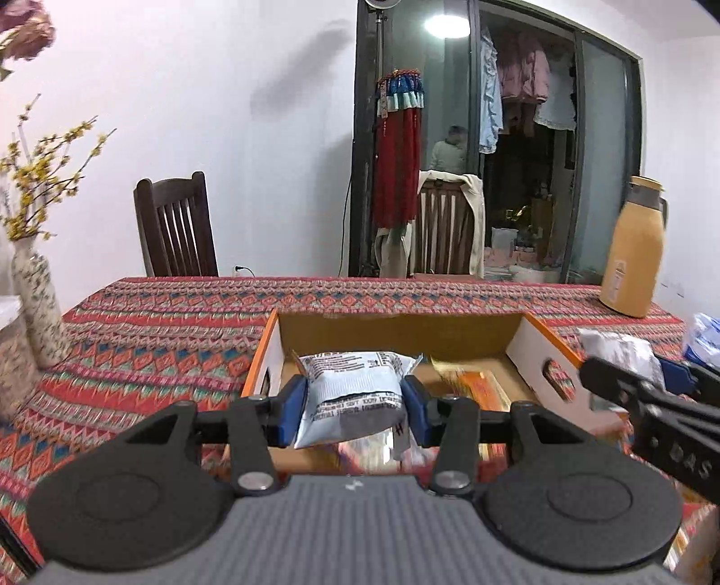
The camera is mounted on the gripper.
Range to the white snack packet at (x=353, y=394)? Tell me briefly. 13.0 cm from the camera.
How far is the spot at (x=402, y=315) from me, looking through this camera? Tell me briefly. Somewhere near 39.2 cm.
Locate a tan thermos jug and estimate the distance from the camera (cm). (x=635, y=251), 53.0 cm
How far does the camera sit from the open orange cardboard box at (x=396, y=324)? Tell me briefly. Around 39.6 cm.
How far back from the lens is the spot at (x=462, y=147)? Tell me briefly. Estimated at 188.0 cm.
